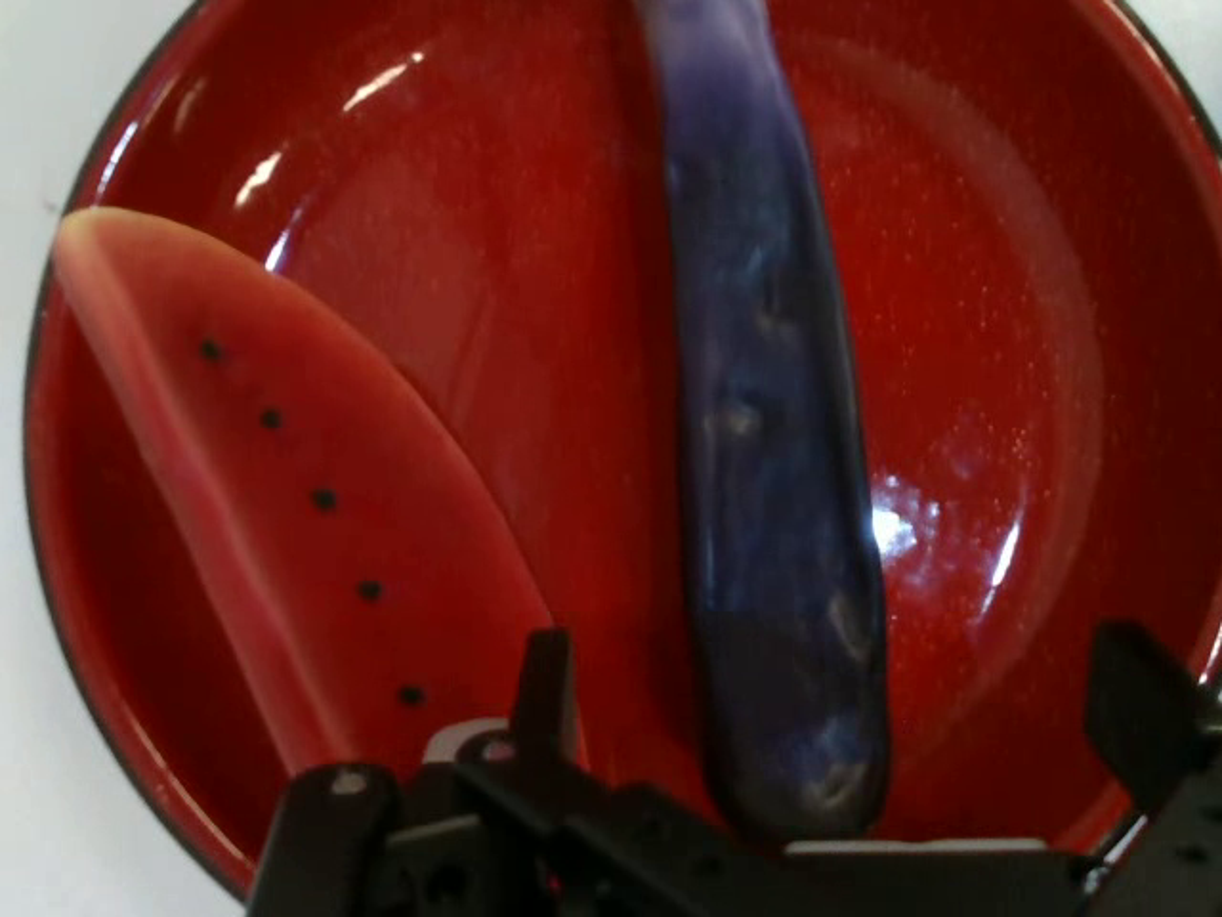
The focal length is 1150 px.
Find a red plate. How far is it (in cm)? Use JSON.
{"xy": [440, 163], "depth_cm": 26.6}
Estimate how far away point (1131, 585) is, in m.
0.227
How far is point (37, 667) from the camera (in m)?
0.261
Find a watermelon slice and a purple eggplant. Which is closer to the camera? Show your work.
Watermelon slice: at (375, 597), depth: about 19.4 cm
Purple eggplant: at (778, 533), depth: about 21.4 cm
Compare the depths: 19.4 < 21.4
Answer: watermelon slice
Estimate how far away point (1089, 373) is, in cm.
24.3
